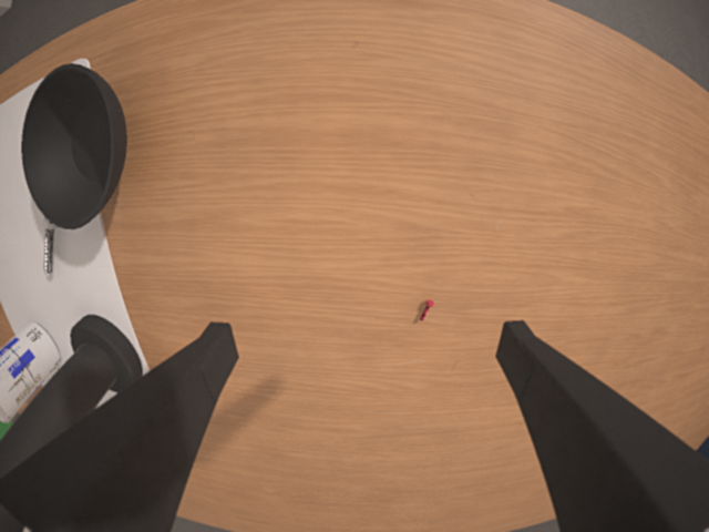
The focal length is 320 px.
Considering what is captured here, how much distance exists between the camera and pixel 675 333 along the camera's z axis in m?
0.239

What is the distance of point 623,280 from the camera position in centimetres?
21.1

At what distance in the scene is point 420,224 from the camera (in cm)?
19.8

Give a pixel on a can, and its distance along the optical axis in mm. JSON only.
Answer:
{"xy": [24, 367], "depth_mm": 200}

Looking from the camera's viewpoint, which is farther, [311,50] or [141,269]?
[141,269]

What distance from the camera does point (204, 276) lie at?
0.216 metres

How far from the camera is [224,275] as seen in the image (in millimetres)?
216

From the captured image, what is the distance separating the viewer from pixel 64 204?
16.5cm

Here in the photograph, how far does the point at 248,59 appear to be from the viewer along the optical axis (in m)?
0.156

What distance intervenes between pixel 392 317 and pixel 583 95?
0.698 feet

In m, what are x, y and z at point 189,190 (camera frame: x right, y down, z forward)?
(-0.111, -0.051, 0.190)

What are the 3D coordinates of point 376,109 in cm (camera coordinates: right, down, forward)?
(1.3, -9.1, 16.9)

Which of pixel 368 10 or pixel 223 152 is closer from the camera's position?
pixel 368 10

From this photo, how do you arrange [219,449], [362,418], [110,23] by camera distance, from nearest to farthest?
[110,23], [362,418], [219,449]

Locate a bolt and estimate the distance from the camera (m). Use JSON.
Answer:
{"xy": [429, 305], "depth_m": 0.215}

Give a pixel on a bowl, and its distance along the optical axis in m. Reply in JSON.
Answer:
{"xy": [73, 145], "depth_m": 0.165}

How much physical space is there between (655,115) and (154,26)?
0.380m

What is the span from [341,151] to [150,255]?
0.165 m

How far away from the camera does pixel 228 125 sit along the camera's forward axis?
17.3 centimetres

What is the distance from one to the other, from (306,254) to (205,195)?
8.0 centimetres
